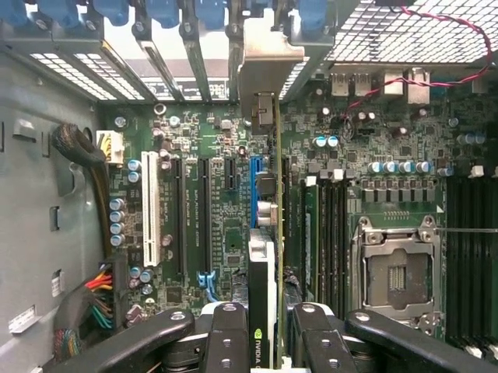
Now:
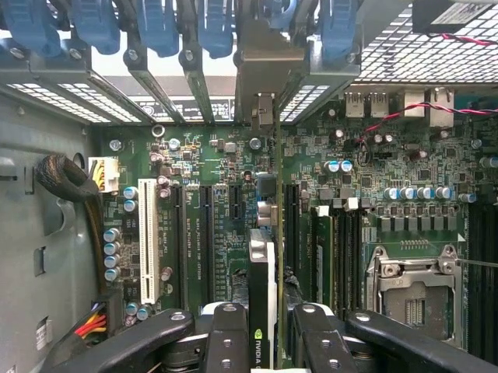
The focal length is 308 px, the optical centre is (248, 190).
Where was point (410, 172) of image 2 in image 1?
[392, 148]
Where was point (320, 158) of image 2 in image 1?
[309, 135]
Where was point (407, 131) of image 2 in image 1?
[389, 110]
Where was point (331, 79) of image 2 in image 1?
[310, 50]
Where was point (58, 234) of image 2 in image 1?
[70, 197]
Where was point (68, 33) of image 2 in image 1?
[85, 7]
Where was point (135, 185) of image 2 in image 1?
[139, 158]
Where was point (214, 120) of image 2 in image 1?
[211, 98]
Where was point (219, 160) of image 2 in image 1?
[215, 136]
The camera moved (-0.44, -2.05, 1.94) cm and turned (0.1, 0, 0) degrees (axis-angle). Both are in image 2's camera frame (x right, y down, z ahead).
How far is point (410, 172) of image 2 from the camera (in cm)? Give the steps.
In image 1: (392, 148)
Lens distortion: small
Corrected for the turn = (392, 148) rotated by (-0.1, 0, 0) degrees = (392, 149)
Disparity in y = 149 - 172 = -23 px
Pixels from centre = 149 - 190 = -41 px
Depth = (focal length * move down - pixels from centre * move ahead) / disparity = (308 * (-2.05) - (-41) * 1.94) / (-23) = (-631.4 - (-79.54)) / (-23) = -551.86 / (-23) = 24.0 cm
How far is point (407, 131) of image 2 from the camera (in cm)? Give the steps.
In image 1: (389, 110)
Lens distortion: small
Corrected for the turn = (389, 110) rotated by (-0.1, 0, 0) degrees = (389, 111)
Disparity in y = 111 - 131 = -20 px
Pixels from centre = 111 - 190 = -79 px
Depth = (focal length * move down - pixels from centre * move ahead) / disparity = (308 * (-2.05) - (-79) * 1.94) / (-20) = (-631.4 - (-153.26)) / (-20) = -478.14 / (-20) = 23.9 cm
